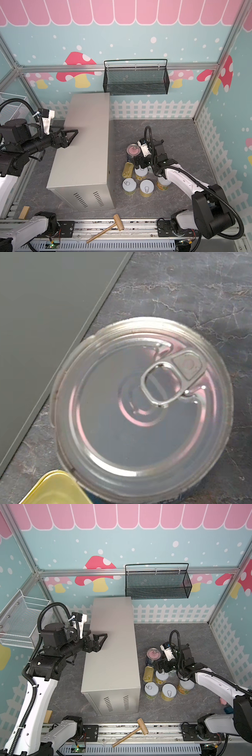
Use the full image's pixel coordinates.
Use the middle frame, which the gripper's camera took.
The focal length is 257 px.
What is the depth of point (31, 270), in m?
0.19
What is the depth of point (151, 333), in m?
0.13
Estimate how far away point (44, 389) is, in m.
0.25
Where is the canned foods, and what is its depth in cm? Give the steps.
Location: (142, 409)
Edge pixels: (51, 406), (232, 415)
Apparent span = sqrt((232 - 51)**2 + (415 - 406)**2) = 181 px
Physical span ~ 8.3 cm
Distance = focal length * physical span / apparent span = 257 * 8.3 / 181 = 11.8 cm
